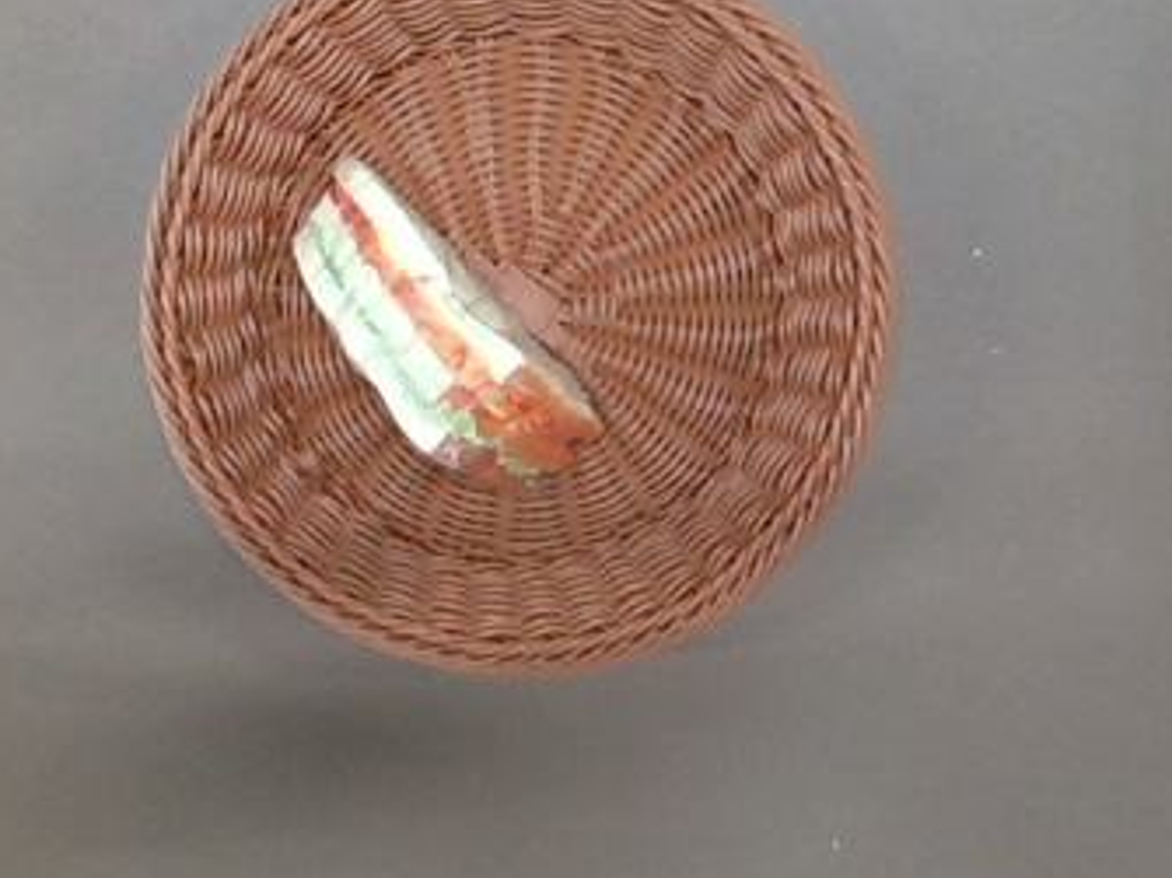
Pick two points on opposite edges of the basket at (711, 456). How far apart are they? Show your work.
Real size ≈ 29.3 cm
Edges: (141, 293), (893, 293)
Size in the image = 893 − 141 = 752 px
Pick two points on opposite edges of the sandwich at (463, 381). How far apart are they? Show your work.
Real size ≈ 14.3 cm
Edges: (308, 217), (551, 474)
Size in the image = √((551 − 308)² + (474 − 217)²) = 354 px
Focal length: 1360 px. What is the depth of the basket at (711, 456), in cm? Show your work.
Distance = focal length × real size ÷ size in the image = 1360 × 29.3 ÷ 752 = 53.0 cm
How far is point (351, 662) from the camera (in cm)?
62.0
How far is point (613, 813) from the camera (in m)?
0.630
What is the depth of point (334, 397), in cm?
58.3
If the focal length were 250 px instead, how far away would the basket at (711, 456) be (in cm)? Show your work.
Distance = focal length × real size ÷ size in the image = 250 × 29.3 ÷ 752 = 9.7 cm
